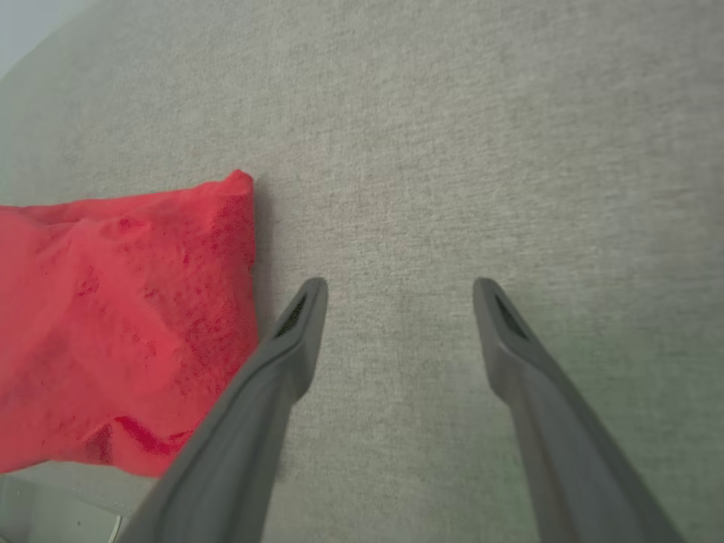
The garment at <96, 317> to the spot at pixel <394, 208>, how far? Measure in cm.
I'd say 13.0 cm.
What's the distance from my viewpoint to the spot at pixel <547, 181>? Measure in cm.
It's about 12.5 cm away.
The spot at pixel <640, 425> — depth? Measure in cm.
The depth is 10.4 cm.
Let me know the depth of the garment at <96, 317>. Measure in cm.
The depth is 15.8 cm.
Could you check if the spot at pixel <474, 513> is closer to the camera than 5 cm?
no
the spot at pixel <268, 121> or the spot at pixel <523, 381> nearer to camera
That's the spot at pixel <523, 381>.
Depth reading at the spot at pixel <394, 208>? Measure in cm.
Its depth is about 15.0 cm.
